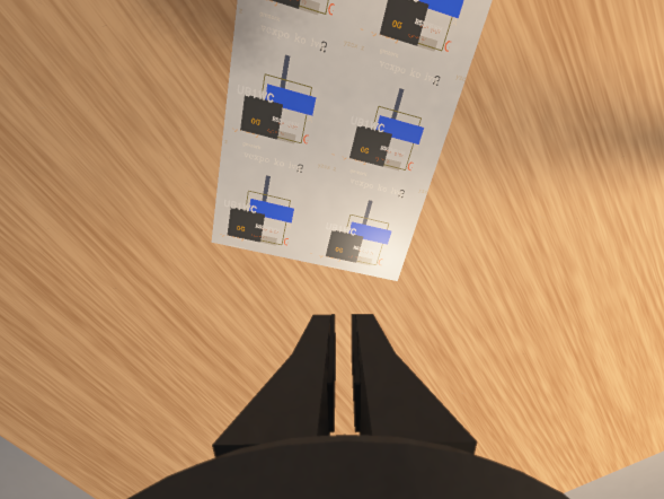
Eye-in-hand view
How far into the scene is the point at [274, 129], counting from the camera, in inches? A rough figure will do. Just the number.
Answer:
12
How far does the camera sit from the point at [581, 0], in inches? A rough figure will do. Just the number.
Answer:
10
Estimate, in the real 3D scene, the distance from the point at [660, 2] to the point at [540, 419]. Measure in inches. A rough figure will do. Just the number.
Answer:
19
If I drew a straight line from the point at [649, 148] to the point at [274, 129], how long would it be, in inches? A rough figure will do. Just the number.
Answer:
15
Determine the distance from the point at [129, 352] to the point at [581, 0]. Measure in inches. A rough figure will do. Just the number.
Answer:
23
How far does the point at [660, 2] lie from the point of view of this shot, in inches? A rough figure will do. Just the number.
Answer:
10
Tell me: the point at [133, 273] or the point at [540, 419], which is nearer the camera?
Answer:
point at [133, 273]
